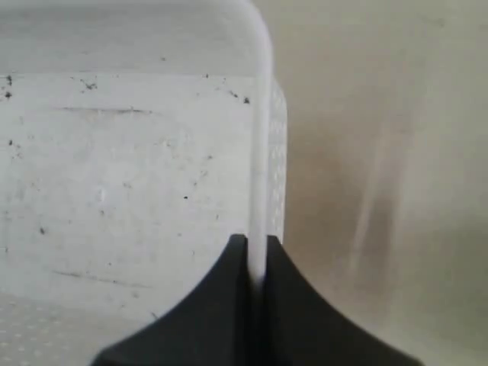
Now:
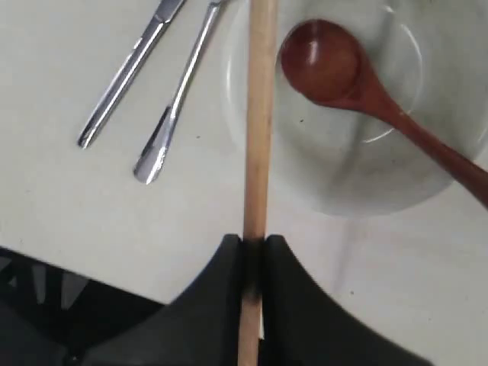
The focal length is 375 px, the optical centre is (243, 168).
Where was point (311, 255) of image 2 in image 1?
out of view
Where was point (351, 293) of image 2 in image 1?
out of view
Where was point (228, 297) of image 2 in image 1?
on the gripper
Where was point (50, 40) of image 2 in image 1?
out of view
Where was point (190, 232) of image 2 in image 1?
out of view
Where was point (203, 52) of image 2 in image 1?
out of view
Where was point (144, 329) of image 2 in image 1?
on the gripper
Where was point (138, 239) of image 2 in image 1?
out of view
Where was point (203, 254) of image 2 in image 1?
out of view
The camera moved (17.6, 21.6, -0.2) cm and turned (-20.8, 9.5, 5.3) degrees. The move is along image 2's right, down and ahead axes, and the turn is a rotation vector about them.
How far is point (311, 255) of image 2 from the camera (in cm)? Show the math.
Match in image 1: out of view, so can't triangulate
Estimated depth ≈ 25.1 cm
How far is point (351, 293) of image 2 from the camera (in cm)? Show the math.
Match in image 1: out of view, so can't triangulate
Estimated depth ≈ 24.8 cm
